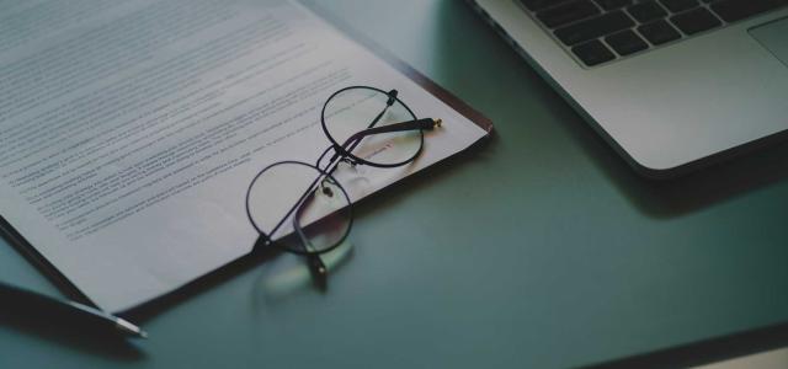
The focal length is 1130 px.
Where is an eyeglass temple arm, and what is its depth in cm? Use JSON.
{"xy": [394, 128], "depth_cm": 54.6}
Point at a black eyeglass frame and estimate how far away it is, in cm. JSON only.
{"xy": [331, 167], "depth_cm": 53.1}
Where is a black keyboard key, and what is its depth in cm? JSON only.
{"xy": [594, 27], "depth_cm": 57.7}
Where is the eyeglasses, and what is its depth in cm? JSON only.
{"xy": [333, 172], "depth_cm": 53.0}
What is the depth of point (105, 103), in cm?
56.1
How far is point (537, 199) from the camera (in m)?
0.523
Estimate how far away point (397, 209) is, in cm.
51.9
